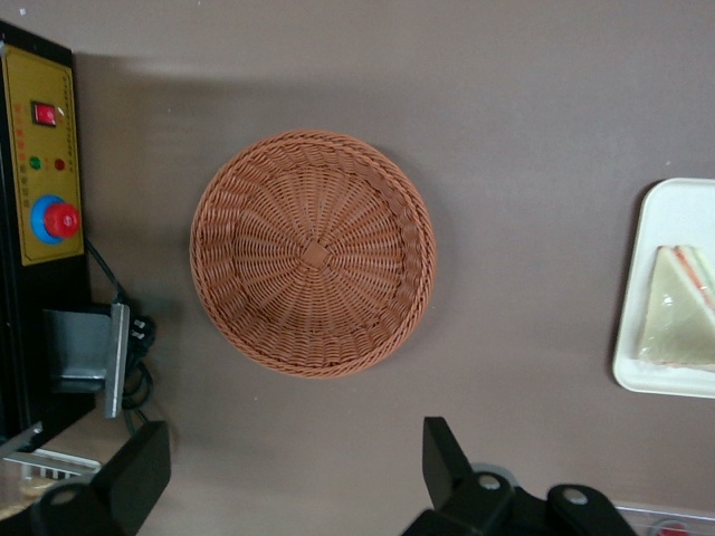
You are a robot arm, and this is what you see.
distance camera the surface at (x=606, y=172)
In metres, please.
0.508 m
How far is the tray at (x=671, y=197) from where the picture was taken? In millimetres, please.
504 mm
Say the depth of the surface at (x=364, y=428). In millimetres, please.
602 mm
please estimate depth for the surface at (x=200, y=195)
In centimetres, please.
56.1 cm
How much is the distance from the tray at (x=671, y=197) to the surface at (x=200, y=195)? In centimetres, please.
57.5 cm
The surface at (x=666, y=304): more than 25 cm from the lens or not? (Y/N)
Y
